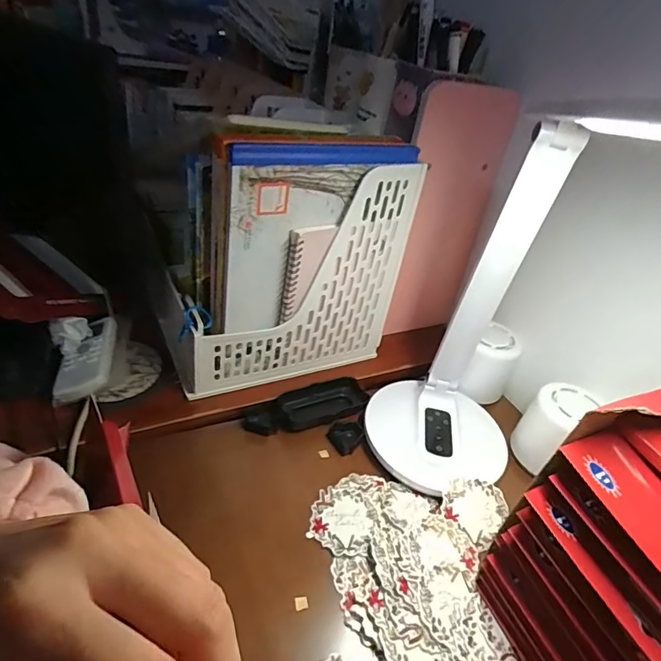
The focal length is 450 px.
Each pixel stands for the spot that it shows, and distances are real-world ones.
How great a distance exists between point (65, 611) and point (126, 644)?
19 millimetres

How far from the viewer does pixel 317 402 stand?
22.35 inches

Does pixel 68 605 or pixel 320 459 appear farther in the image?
pixel 320 459

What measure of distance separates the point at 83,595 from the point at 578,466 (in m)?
0.29

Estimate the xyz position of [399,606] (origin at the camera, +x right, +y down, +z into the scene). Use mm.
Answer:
(57, 230, 378)

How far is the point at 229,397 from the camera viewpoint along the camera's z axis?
0.55m

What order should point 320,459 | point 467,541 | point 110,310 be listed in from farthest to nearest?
point 110,310, point 320,459, point 467,541

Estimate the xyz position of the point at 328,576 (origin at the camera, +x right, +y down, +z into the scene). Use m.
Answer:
(-0.002, 0.222, 0.408)

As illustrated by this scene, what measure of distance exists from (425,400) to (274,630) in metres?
0.30

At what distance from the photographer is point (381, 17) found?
0.61 metres

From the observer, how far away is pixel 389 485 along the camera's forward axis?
48.9 centimetres

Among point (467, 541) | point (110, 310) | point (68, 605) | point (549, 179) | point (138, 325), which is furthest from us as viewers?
point (138, 325)

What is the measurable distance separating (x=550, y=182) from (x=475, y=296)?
0.13 metres

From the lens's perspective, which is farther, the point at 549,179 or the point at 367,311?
the point at 367,311

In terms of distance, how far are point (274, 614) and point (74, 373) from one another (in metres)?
0.33

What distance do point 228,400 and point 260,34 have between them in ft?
2.23

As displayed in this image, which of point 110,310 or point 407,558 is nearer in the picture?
point 407,558

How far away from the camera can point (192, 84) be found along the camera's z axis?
2.896ft

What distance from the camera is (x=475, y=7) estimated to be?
0.63 m

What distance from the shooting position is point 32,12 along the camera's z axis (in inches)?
28.48

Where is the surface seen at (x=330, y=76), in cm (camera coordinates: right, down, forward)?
(0.0, -36.6, 65.2)

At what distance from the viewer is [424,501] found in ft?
1.59

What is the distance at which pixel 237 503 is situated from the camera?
1.470 feet
